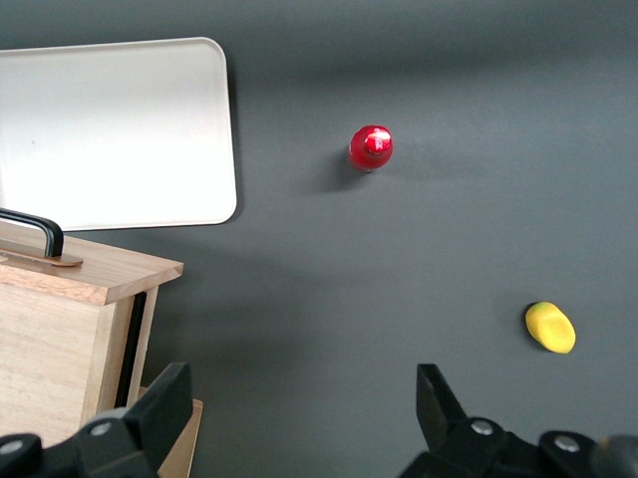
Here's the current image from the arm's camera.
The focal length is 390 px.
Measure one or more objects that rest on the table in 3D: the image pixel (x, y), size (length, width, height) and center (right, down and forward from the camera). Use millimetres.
1. red bottle: [371, 147]; [46, 43, 170]; [60, -110, 489] mm
2. yellow lemon: [544, 321]; [74, 53, 41]; [347, 134, 576] mm

